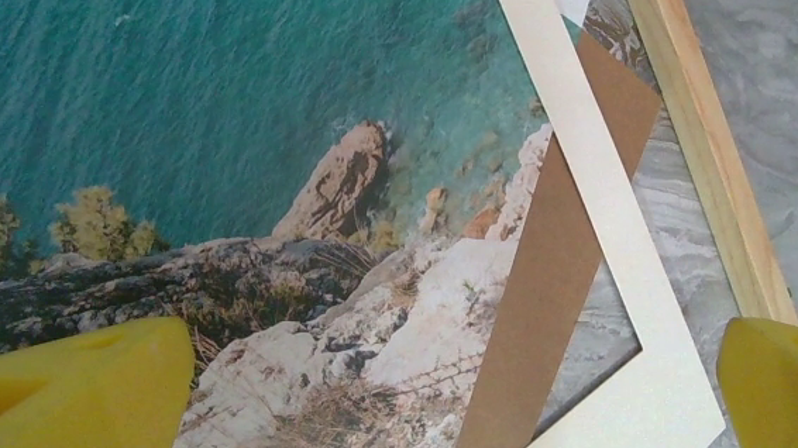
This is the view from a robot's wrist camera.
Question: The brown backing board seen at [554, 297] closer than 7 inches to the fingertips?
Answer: yes

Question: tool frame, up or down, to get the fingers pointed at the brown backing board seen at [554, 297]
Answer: down

